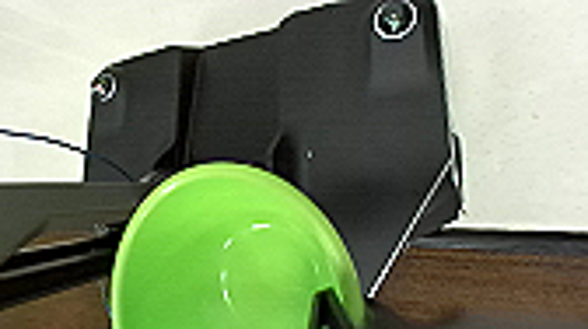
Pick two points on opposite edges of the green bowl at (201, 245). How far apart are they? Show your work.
True size ≈ 10.7 cm
Edges: (120, 245), (344, 245)
Apparent size = 344 − 120 = 224 px
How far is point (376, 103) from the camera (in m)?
0.417
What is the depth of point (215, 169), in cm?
14.9
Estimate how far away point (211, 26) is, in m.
0.861
